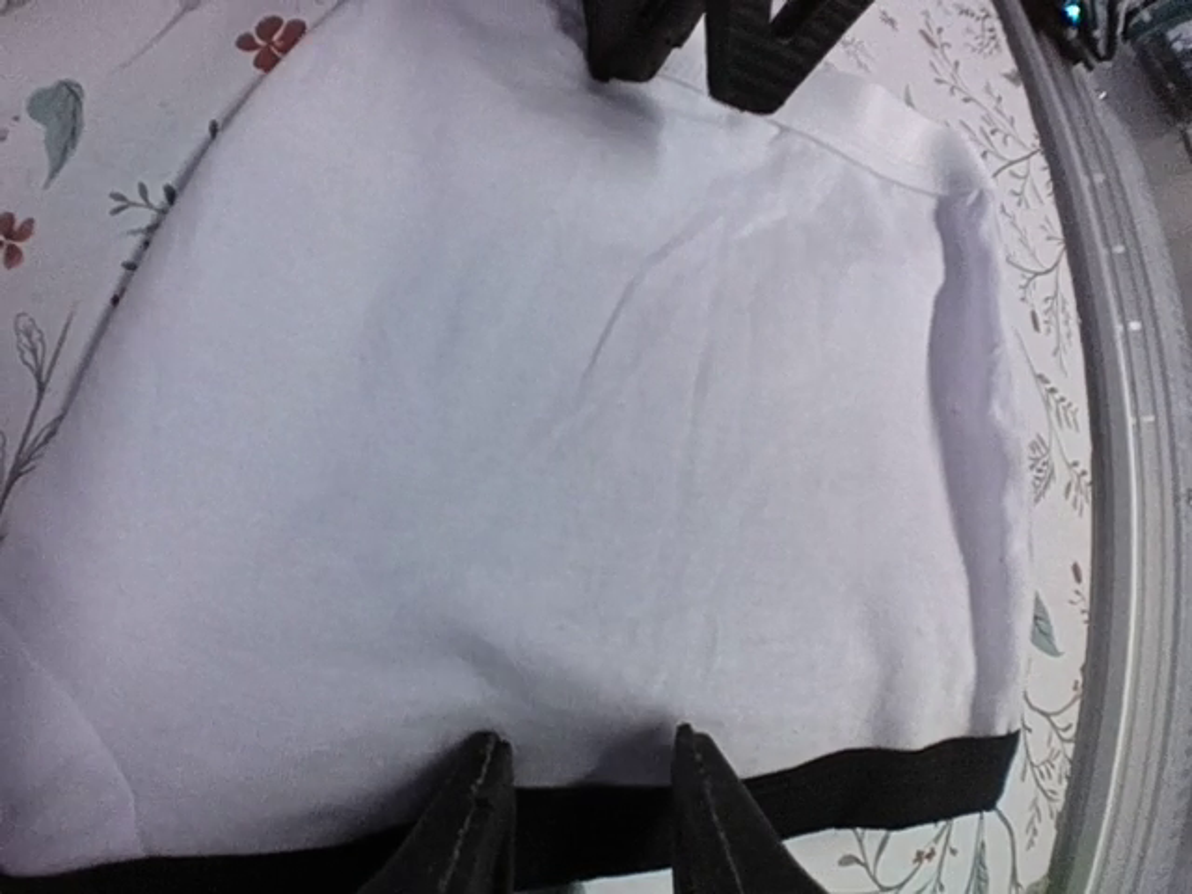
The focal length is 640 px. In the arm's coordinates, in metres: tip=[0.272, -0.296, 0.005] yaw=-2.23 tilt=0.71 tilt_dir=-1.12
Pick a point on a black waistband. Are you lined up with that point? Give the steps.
Black waistband: at (578, 833)
Spot straight below the gripper: (584, 753)
Error right in the image ≈ -0.002 m
Error up in the image ≈ -0.015 m
Image right, in the arm's axes = (cos(yaw), sin(yaw)) = (cos(-2.23), sin(-2.23)) = (-0.612, -0.790)
Image up, in the arm's axes = (-sin(yaw), cos(yaw)) = (0.790, -0.612)
Move = error right · image right + error up · image up = -0.002 · (-0.612, -0.790) + (-0.015) · (0.790, -0.612) = (-0.011, 0.011) m
Goal = tip + move = (0.272, -0.296) + (-0.011, 0.011) = (0.261, -0.285) m
Distance to move = √((-0.011)² + 0.011²) = 0.016 m
Lined up (within 0.02 m)? 0.016 < 0.02, so yes
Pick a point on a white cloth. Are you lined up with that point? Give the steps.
White cloth: at (531, 401)
Spot straight below the gripper: (584, 753)
Error right in the image ≈ -0.009 m
Error up in the image ≈ 0.059 m
Image right, in the arm's axes = (cos(yaw), sin(yaw)) = (cos(-2.23), sin(-2.23)) = (-0.612, -0.790)
Image up, in the arm's axes = (-sin(yaw), cos(yaw)) = (0.790, -0.612)
Move = error right · image right + error up · image up = -0.009 · (-0.612, -0.790) + 0.059 · (0.790, -0.612) = (0.052, -0.029) m
Goal = tip + move = (0.272, -0.296) + (0.052, -0.029) = (0.324, -0.325) m
Distance to move = √(0.052² + (-0.029)²) = 0.060 m
Lined up (within 0.02 m)? 0.060 ≥ 0.02, so no
